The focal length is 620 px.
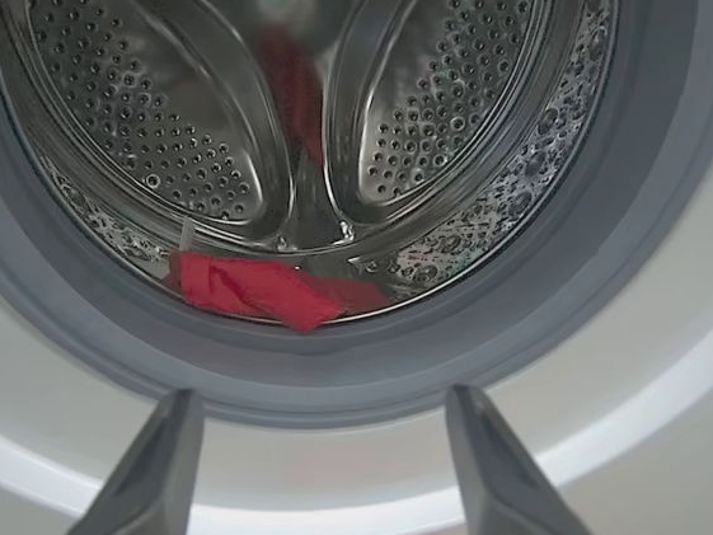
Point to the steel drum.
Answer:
(136, 93)

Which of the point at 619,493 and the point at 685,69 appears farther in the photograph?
the point at 619,493

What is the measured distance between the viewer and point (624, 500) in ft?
1.19

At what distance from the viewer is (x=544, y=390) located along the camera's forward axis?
32.9 cm

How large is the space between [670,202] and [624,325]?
0.07 m

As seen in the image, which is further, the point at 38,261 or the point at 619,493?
the point at 619,493

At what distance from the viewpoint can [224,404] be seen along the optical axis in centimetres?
30.4

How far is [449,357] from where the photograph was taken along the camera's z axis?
309 millimetres

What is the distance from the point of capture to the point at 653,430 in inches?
13.05

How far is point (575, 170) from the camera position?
0.30 metres

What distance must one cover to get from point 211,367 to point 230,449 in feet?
0.18

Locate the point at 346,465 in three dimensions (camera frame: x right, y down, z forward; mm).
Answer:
(-5, 109, 333)

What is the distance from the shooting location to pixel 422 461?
1.120 ft

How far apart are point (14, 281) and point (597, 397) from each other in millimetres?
288

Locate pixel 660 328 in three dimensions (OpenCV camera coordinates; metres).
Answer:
(0.150, 0.031, 0.314)

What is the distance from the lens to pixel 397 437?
1.095 ft

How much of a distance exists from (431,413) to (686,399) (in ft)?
0.43
